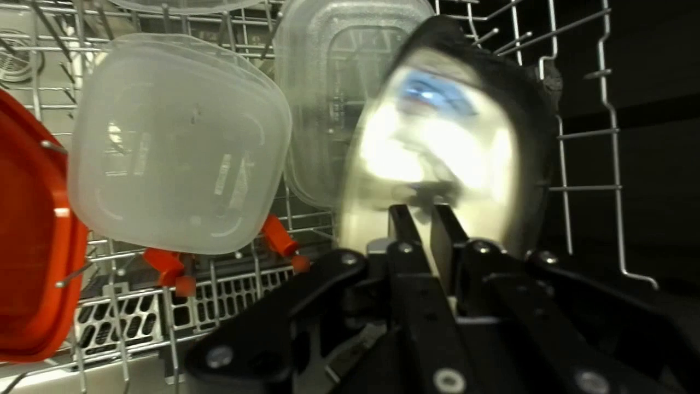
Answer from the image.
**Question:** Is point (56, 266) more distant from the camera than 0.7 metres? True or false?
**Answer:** False.

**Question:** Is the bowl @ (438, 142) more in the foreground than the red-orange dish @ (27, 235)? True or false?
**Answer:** True.

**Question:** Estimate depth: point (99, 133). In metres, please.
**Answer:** 0.263 metres.

